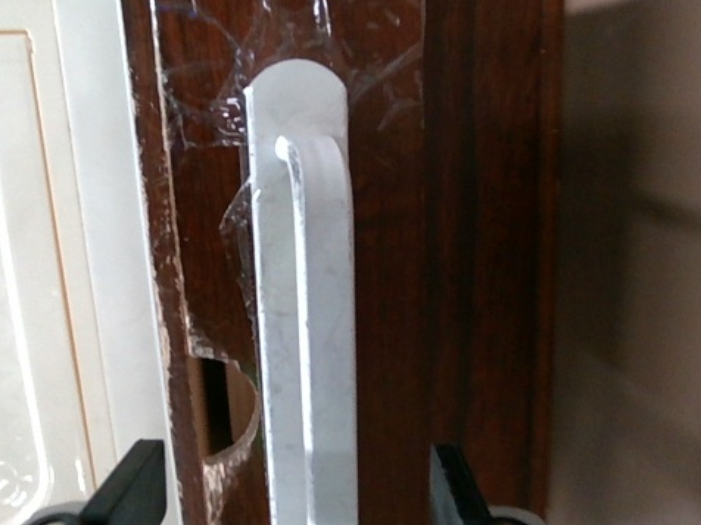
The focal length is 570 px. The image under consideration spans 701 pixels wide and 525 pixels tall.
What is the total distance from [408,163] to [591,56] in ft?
0.46

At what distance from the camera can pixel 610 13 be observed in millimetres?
252

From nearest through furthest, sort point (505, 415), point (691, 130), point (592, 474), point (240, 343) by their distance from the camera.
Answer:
point (240, 343)
point (691, 130)
point (592, 474)
point (505, 415)

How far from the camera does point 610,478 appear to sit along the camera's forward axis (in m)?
0.29

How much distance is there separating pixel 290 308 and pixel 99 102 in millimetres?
146

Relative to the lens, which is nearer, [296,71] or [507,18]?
[296,71]

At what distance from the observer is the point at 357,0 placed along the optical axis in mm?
166

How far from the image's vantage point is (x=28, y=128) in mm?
246

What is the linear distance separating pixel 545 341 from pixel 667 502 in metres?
0.10

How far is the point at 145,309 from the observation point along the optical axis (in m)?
0.27

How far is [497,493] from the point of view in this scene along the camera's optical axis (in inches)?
13.51

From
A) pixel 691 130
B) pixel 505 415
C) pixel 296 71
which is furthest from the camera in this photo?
pixel 505 415

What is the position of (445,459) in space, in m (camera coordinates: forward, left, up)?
(0.140, -0.023, -0.048)

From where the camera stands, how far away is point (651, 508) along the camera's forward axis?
0.27 meters

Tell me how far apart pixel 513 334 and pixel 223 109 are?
21.6 centimetres

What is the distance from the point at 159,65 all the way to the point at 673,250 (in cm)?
20.7

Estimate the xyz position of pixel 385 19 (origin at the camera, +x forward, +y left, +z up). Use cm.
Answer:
(17.0, -1.0, 7.3)

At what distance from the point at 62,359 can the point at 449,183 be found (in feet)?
0.68

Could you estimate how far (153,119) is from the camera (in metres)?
0.25

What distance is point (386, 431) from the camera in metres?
0.20

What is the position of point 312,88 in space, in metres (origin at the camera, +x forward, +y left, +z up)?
(0.165, 0.011, 0.051)

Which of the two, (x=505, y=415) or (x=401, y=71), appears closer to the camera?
(x=401, y=71)

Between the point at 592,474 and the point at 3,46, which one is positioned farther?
the point at 592,474
